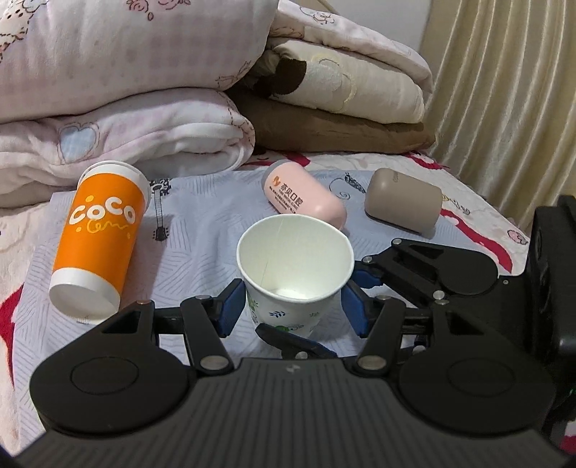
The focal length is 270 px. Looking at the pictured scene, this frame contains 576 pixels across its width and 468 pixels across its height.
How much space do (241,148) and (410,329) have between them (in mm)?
375

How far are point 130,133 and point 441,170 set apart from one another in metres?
0.848

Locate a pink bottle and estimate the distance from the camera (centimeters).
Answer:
[304, 194], 29.3 centimeters

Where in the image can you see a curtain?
(511,90)

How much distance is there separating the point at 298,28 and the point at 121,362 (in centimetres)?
58.7

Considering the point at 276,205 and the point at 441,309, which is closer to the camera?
the point at 441,309

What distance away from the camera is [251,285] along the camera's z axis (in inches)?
5.14

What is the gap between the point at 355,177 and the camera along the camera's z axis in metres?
0.499

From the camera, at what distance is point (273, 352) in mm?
186

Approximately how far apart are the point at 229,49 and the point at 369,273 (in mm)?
336

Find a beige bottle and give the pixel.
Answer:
(403,205)

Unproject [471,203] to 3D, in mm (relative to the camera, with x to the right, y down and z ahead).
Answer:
(506, -56, 633)

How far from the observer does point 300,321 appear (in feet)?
0.459

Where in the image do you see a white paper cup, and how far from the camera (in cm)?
[293, 266], 18.0 cm

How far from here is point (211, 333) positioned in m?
0.075

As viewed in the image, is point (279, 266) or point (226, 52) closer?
point (279, 266)

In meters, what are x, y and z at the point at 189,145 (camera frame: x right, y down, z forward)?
(-0.142, -0.108, 0.349)

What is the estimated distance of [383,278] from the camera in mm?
171

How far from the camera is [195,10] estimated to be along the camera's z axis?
24.1 centimetres

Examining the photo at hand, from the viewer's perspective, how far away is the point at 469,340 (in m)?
0.061
